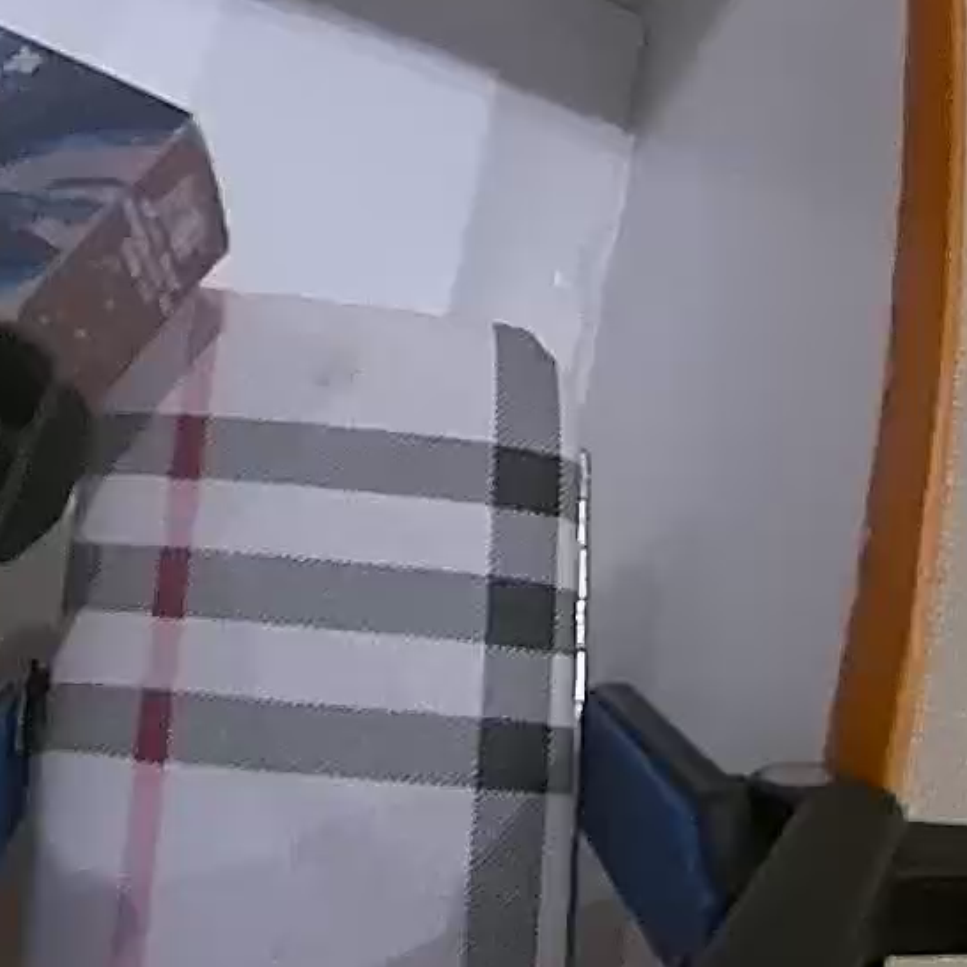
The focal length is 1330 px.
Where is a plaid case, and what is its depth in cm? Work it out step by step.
Pixel: (305, 778)
Edge pixels: (53, 679), (572, 712)
Size in pixels = sqrt((572 - 53)^2 + (712 - 679)^2) = 520 px
Actual size: about 5.4 cm
Depth = focal length * actual size / size in pixels = 1330 * 5.4 / 520 = 13.8 cm
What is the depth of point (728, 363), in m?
0.199
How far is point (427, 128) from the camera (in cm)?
26.9
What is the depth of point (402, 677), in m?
0.134
